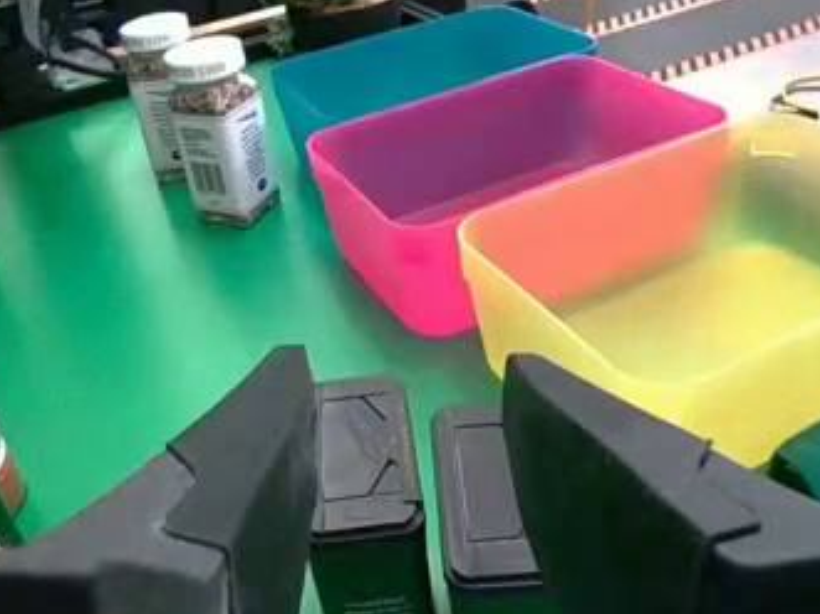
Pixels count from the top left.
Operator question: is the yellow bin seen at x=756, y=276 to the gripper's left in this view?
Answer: no
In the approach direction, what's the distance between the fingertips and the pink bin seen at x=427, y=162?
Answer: 36.3cm
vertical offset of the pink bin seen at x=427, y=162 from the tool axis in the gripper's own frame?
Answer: down by 6.4cm
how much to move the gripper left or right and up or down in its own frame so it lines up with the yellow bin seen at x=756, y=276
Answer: right by 19.0cm and down by 9.2cm
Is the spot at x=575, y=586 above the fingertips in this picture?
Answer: no
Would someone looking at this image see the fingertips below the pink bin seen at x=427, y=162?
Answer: yes
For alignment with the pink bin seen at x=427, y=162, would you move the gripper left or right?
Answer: right
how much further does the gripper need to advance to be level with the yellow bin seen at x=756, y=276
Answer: 25.8cm
